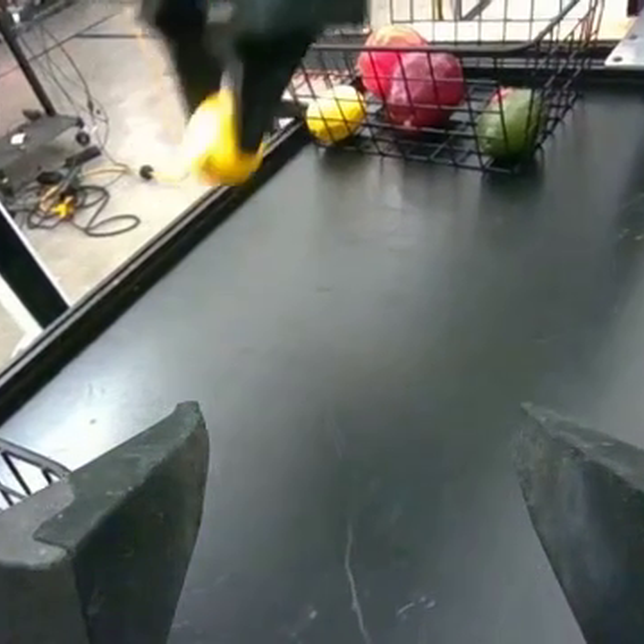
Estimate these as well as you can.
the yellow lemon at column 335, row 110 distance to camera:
612 mm.
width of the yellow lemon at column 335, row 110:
66 mm.
